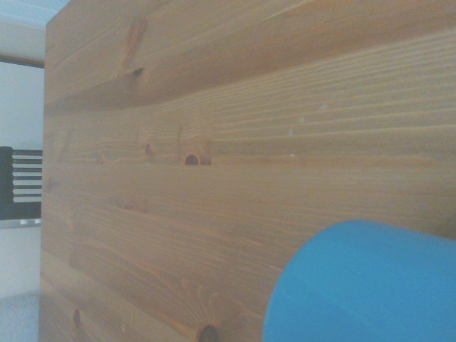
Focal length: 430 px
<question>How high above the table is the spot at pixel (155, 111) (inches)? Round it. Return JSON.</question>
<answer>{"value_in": 0}</answer>
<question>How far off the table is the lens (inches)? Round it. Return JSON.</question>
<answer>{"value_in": 7}</answer>
